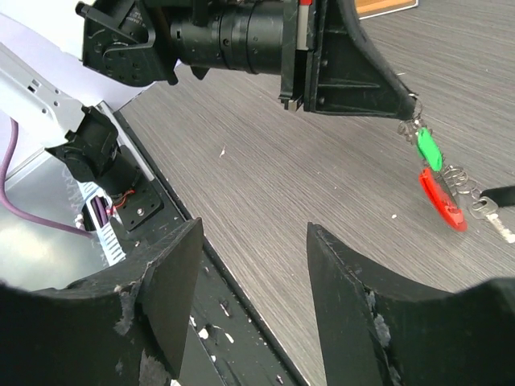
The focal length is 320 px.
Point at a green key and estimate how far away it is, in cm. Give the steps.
Position in the image: (426, 145)
Endpoints: (418, 132), (440, 171)
Size in pixels = sqrt((440 - 418)^2 + (171 - 132)^2) = 45 px
Physical size ≈ 3.6 cm
Depth = focal length * physical size / size in pixels = 320 * 3.6 / 45 = 25.6 cm
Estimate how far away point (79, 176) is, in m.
0.46
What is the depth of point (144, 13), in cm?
24.0
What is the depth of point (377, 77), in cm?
23.7
